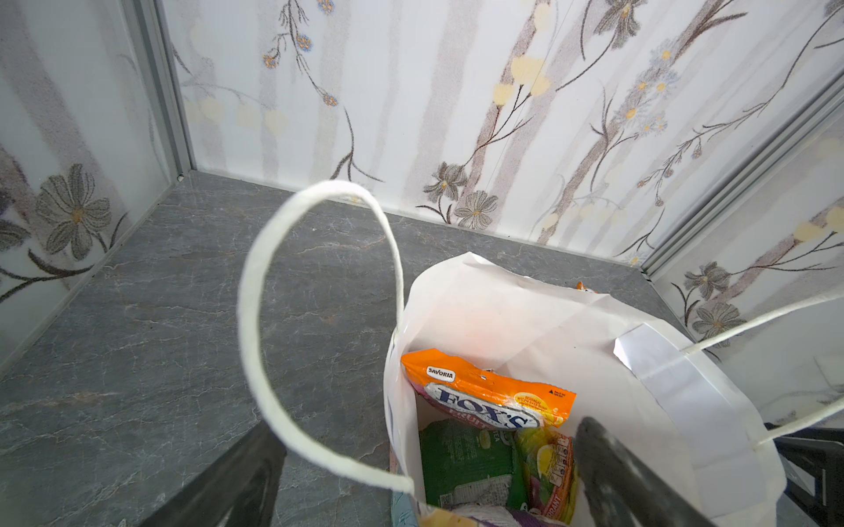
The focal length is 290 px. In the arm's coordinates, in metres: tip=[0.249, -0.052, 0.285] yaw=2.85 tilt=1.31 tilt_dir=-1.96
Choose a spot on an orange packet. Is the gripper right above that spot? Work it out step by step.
Orange packet: at (493, 401)
Going straight down, the gripper lands: below the picture
Gap right in the picture ≈ 0.089 m
Gap up in the picture ≈ 0.063 m
Picture right, in the arm's axes = (cos(yaw), sin(yaw)) = (cos(2.85), sin(2.85)) = (-0.958, 0.287)
Picture up, in the arm's axes = (-sin(yaw), cos(yaw)) = (-0.287, -0.958)
Move = gap right × picture right + gap up × picture up = 0.089 × (-0.958, 0.287) + 0.063 × (-0.287, -0.958) = (-0.103, -0.035) m
Target = tip + move = (0.249, -0.052) + (-0.103, -0.035) = (0.146, -0.087) m
Length of the move = √((-0.103)² + (-0.035)²) = 0.109 m
Lined up (within 0.02 m)? 0.109 ≥ 0.02, so no
